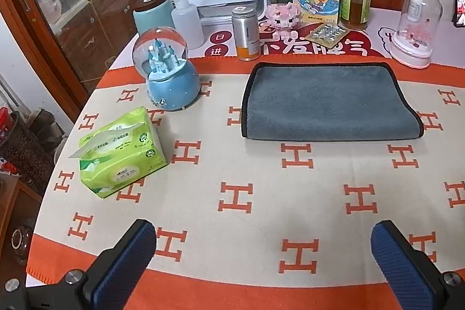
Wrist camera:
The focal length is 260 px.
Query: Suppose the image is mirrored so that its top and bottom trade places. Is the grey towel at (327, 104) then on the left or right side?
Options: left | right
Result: right
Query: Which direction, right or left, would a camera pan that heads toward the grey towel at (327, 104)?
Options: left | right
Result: right
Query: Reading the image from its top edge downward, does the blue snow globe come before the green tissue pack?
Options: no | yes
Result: yes
